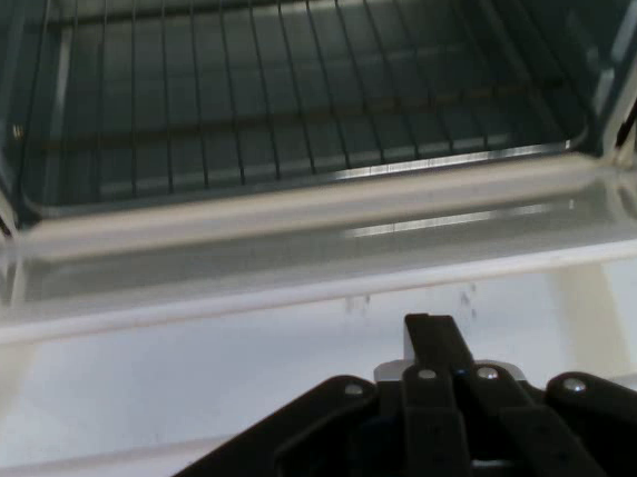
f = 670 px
Point to a black linkage. Answer: 432,428
